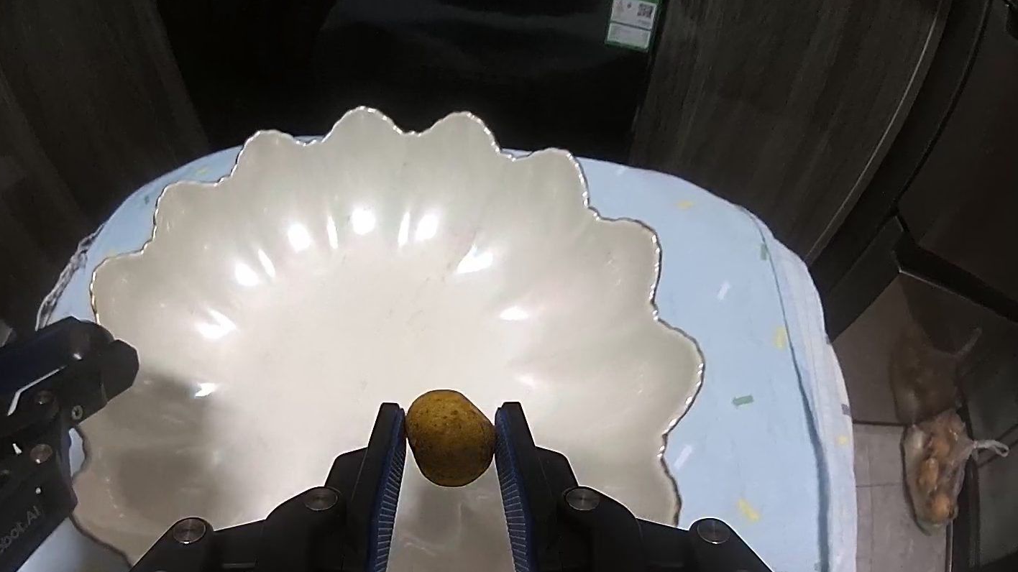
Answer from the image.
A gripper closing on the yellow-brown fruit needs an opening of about 22 millimeters.
